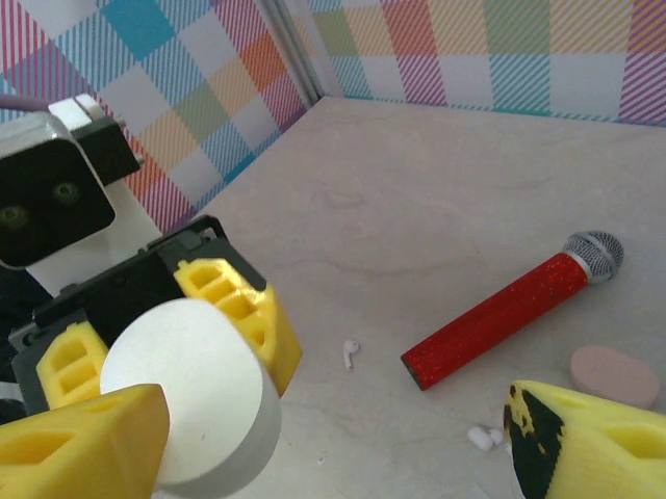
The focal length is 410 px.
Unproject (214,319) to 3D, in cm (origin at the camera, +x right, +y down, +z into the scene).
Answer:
(-3.3, 2.0, 12.0)

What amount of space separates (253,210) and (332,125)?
0.790 feet

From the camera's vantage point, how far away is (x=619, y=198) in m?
0.448

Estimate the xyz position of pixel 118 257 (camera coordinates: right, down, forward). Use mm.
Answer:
(-94, 3, 183)

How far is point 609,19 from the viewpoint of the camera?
46.7cm

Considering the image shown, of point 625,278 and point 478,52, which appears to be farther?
point 478,52

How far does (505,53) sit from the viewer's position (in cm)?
57.8

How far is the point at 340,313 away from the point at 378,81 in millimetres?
503

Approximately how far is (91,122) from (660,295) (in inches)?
17.88

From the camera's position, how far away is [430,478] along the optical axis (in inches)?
13.56

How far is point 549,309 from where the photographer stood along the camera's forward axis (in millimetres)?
379

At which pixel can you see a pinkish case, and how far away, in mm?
(614, 374), 319 mm

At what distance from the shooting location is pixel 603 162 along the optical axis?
48.8 cm

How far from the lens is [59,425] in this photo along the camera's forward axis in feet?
0.231

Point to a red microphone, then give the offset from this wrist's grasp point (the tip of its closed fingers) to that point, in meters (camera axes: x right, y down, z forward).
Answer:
(510, 317), offset (0.166, 0.026, 0.280)

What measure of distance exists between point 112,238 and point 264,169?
0.631 metres

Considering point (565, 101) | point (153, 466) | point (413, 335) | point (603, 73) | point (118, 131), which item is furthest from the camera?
point (565, 101)

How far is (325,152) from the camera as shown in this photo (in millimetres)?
748

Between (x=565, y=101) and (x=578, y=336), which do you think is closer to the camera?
(x=578, y=336)
